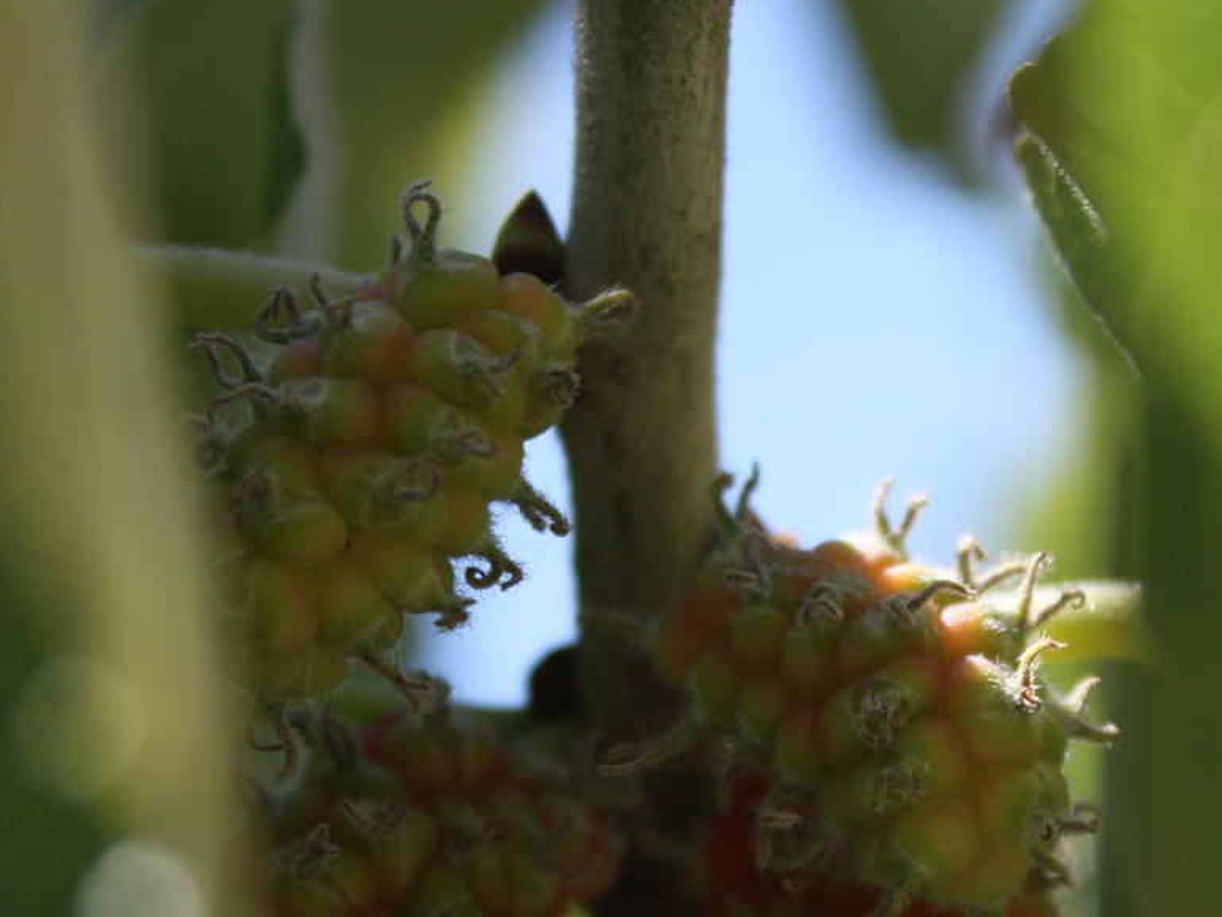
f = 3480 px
The photo places the unripe berry cluster @ column 381, row 449 at a depth of 4.7 in.
To fit around the red ripening fruit @ column 884, row 707, the fingers should spread 0.5 in.
The span of the unripe berry cluster @ column 381, row 449 from edge to edge is 0.5 in.
From the viewpoint of this photo, the red ripening fruit @ column 884, row 707 is 4.8 in away.
